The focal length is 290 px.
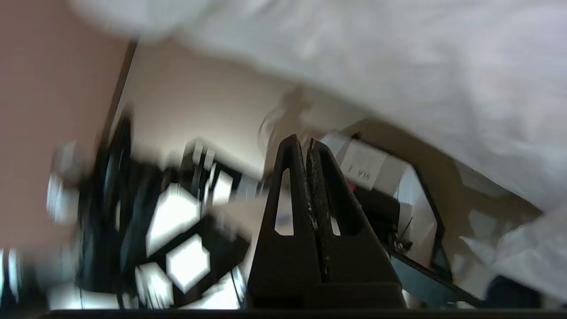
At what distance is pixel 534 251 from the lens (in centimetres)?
27.5

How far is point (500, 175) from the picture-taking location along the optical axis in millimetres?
292
